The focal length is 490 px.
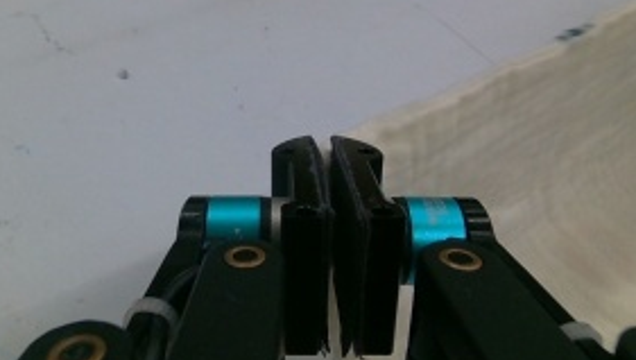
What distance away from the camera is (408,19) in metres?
0.306

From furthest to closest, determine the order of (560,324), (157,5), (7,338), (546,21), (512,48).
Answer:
(546,21)
(512,48)
(157,5)
(7,338)
(560,324)

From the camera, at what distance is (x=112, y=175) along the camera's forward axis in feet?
0.644

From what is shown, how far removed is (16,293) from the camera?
162mm

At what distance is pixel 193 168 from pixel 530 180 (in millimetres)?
153

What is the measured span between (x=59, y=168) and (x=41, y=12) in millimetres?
103

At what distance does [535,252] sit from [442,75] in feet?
0.358

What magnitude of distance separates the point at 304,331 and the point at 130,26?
0.715ft

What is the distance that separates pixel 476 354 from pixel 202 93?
200mm

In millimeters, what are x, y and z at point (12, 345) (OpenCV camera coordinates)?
(-99, 54, 153)

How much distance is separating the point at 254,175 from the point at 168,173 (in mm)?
37

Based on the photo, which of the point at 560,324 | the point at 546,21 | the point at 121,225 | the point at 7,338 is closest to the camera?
the point at 560,324

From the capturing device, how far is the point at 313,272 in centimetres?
8.4

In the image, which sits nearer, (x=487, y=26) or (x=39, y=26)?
(x=39, y=26)

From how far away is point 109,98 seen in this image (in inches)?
8.61

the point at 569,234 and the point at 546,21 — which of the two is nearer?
the point at 569,234

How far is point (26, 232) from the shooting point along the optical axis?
0.573 feet

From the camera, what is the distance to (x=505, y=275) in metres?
0.072

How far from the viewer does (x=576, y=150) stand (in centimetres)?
25.2

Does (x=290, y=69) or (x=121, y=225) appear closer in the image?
(x=121, y=225)

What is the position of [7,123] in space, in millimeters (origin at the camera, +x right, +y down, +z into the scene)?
(-133, -24, 199)

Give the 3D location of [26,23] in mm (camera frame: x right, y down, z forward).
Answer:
(-148, -79, 233)

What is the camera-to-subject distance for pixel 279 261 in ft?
0.237
